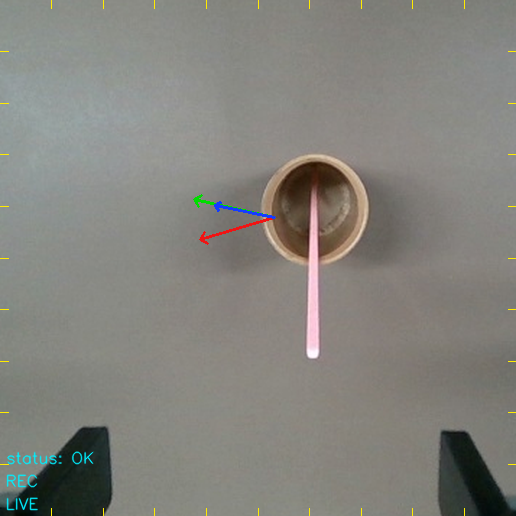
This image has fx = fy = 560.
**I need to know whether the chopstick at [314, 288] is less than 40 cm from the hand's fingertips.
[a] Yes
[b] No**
[a] Yes

